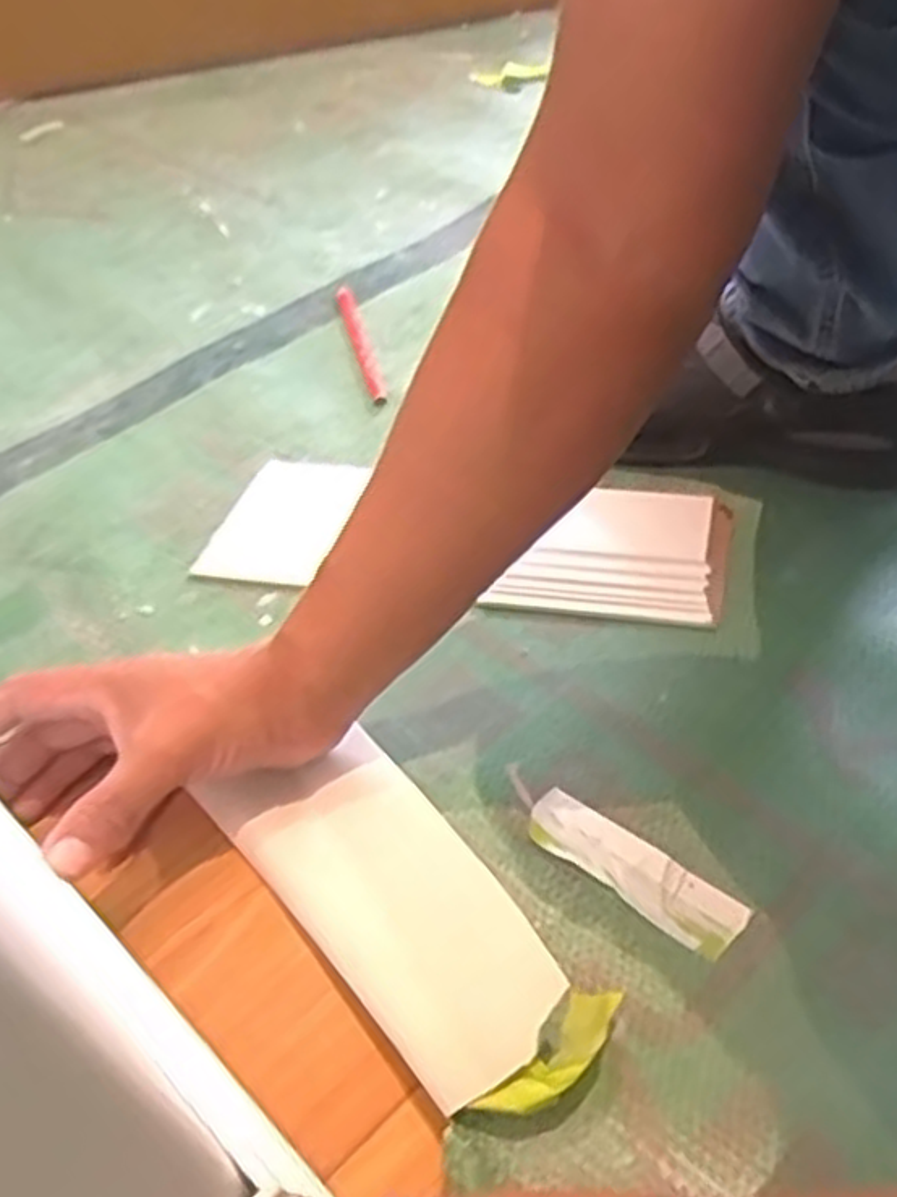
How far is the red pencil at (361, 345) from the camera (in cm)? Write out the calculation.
Edge pixels: (340, 286), (382, 406)
True size across the line of sight ≈ 9.6 cm
Size in the image = sqrt((382 - 340)^2 + (406 - 286)^2) = 127 px
Focal length ≈ 1020 px
Distance from the camera = focal length * true size / size in the image = 1020 * 9.6 / 127 = 77.1 cm
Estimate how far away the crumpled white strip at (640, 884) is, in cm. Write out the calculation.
Edge pixels: (532, 806), (735, 940)
True size across the line of sight ≈ 11.0 cm
Size in the image = sqrt((735 - 532)^2 + (940 - 806)^2) = 243 px
Distance from the camera = focal length * true size / size in the image = 1020 * 11.0 / 243 = 46.2 cm
